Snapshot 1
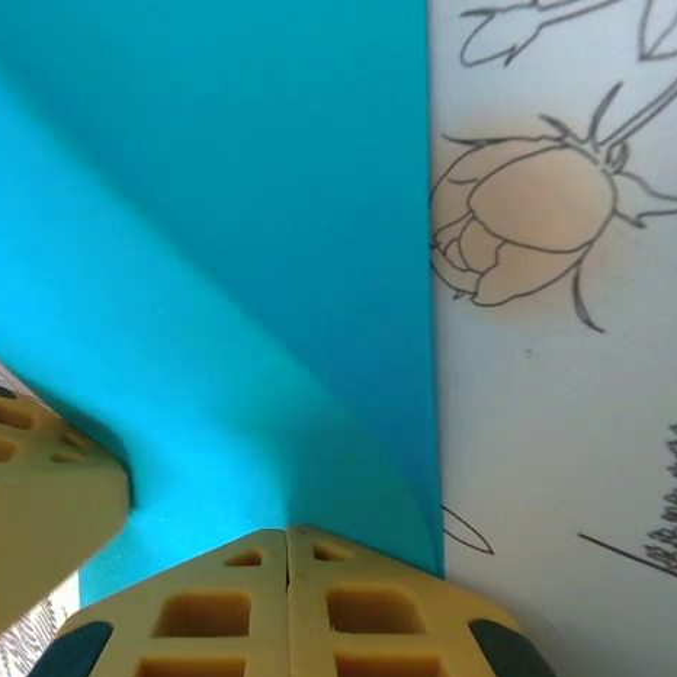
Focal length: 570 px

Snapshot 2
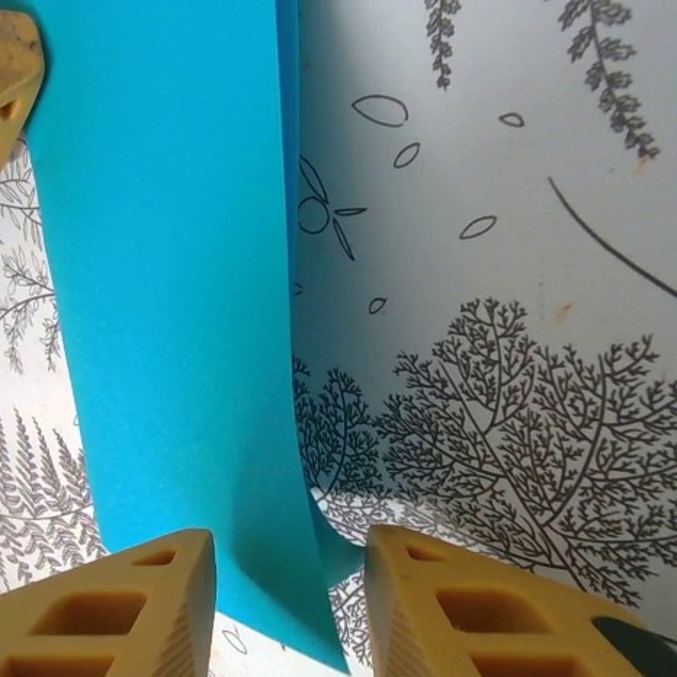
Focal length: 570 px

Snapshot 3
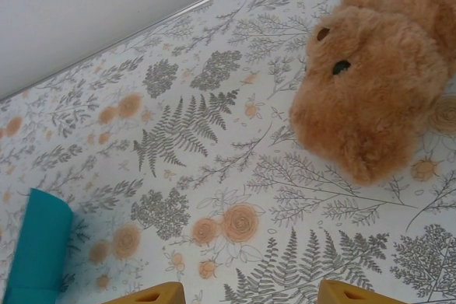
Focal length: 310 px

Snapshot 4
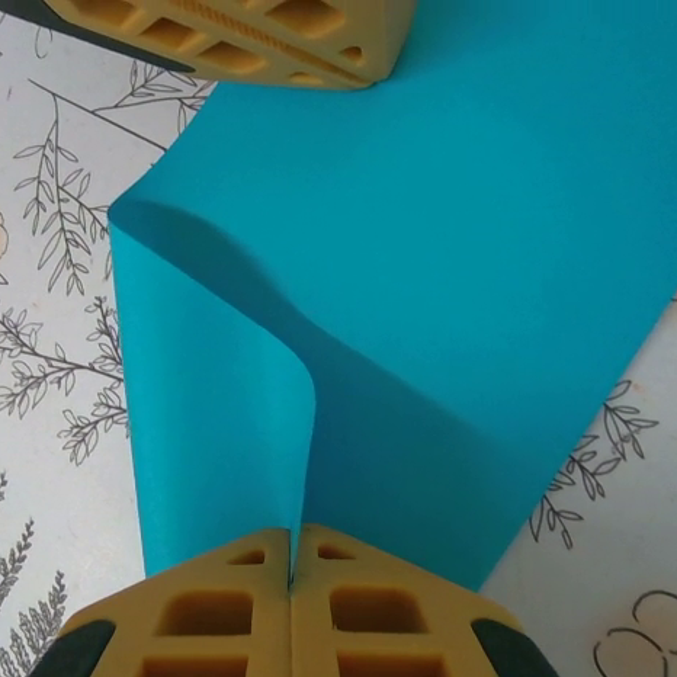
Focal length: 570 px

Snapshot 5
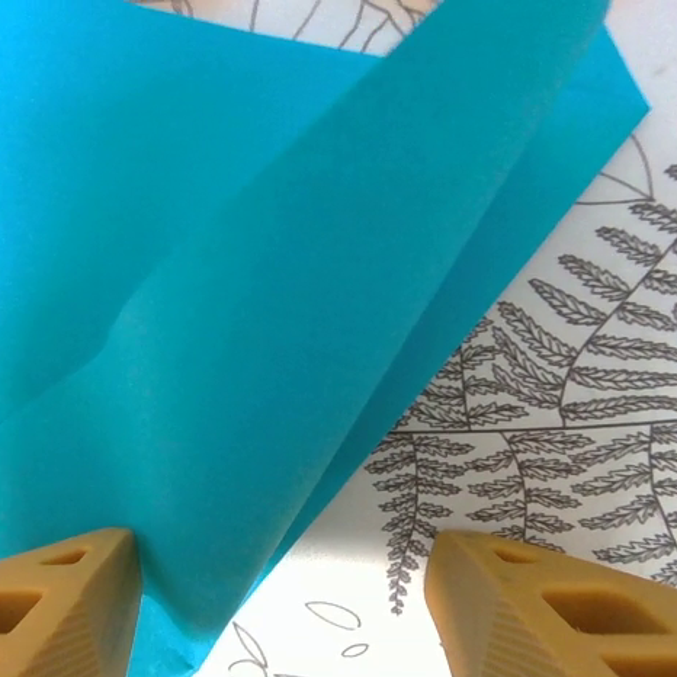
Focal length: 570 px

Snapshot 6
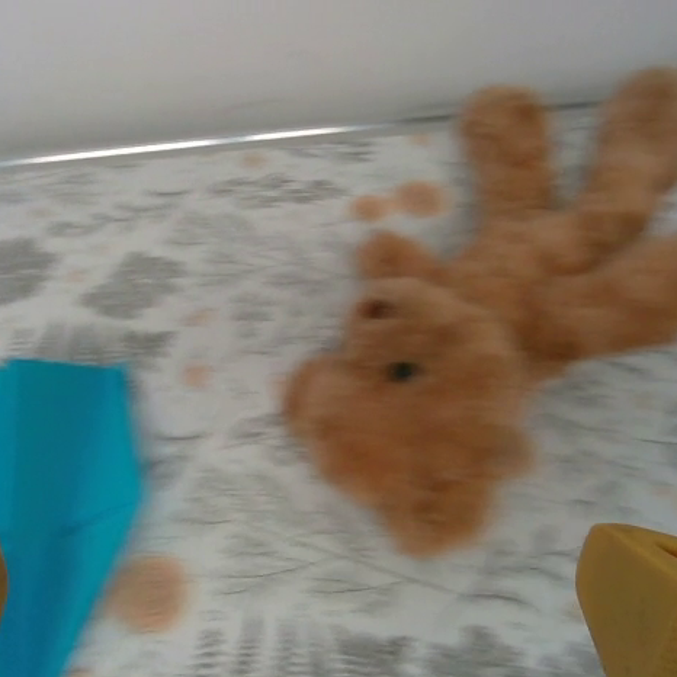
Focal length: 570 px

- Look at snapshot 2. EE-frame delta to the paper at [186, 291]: left by 0.8 in, up by 1.2 in, forward by 1.6 in
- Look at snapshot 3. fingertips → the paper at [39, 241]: 13.4 in
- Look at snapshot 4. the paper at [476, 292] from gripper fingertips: 2.1 in
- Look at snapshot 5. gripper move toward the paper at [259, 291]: left by 0.2 in, up by 1.8 in, forward by 0.1 in
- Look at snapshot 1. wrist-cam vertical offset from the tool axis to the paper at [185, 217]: up by 2.0 in
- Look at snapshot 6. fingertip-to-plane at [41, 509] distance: 9.9 in
